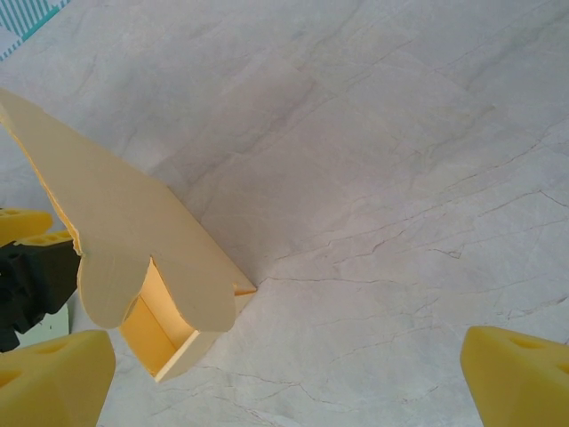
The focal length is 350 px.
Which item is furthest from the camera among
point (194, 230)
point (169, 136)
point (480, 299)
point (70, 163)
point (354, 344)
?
point (169, 136)

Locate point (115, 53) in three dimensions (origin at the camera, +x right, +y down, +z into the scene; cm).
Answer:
(-20.5, -20.0, 43.0)

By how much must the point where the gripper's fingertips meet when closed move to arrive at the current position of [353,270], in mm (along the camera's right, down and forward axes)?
(54, 8, 173)

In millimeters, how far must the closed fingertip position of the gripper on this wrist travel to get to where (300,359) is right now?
197

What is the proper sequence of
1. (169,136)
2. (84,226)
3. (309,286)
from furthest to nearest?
(169,136)
(309,286)
(84,226)

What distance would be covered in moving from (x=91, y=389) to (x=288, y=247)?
0.214 m

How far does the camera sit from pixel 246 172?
1.051ft

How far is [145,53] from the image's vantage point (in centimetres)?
40.5

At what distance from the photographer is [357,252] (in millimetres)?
266

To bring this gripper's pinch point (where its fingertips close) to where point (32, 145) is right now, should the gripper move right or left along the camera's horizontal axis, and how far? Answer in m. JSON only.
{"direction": "left", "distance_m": 0.131}

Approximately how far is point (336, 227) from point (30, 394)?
0.231 metres

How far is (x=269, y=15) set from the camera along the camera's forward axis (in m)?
0.334

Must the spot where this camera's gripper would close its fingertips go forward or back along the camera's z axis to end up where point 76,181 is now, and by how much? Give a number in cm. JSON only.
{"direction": "forward", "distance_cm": 9.4}

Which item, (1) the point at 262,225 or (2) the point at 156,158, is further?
(2) the point at 156,158

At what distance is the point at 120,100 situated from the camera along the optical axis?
41.2 centimetres

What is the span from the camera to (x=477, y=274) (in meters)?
0.229

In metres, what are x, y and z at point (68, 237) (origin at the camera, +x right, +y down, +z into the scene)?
(-0.170, 0.019, 0.278)

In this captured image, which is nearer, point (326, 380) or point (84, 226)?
point (84, 226)

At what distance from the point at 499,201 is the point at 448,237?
0.040 m

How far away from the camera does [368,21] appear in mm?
289

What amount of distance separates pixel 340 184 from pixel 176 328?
0.200 m

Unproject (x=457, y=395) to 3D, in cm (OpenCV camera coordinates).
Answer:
(11.5, 11.7, 22.5)

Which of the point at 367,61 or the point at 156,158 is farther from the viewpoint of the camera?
the point at 156,158

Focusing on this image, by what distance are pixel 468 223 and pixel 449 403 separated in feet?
0.389

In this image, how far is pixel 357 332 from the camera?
25.7cm

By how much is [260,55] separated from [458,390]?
31.7cm

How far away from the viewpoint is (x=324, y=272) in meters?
0.275
